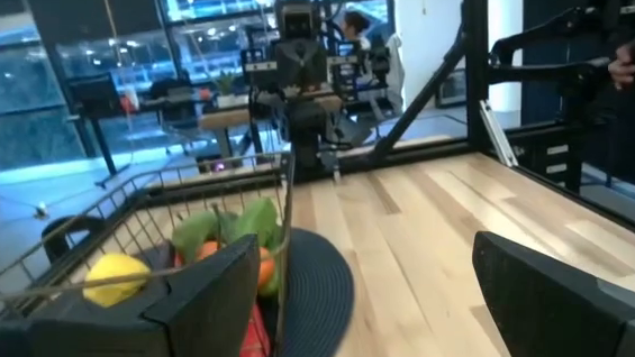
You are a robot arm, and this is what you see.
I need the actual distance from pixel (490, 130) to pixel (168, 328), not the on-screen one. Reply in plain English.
The segment joining pixel (490, 130) and pixel (168, 328) has a length of 750 millimetres.
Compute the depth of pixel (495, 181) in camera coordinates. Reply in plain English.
Pixel (495, 181) is at a depth of 610 millimetres.
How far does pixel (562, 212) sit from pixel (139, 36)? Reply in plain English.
Straight-line distance, pixel (139, 36) to pixel (562, 212): 4528 millimetres.
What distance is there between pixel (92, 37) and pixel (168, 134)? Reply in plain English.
The segment joining pixel (92, 37) and pixel (168, 134) has a length of 1259 millimetres.
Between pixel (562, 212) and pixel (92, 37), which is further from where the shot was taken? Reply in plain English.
Of pixel (92, 37) and pixel (562, 212), the one farther from the camera is pixel (92, 37).
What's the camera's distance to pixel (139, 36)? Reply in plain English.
Pixel (139, 36) is at a depth of 4058 millimetres.
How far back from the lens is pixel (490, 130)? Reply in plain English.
The distance from the camera to pixel (490, 130) is 703 millimetres.
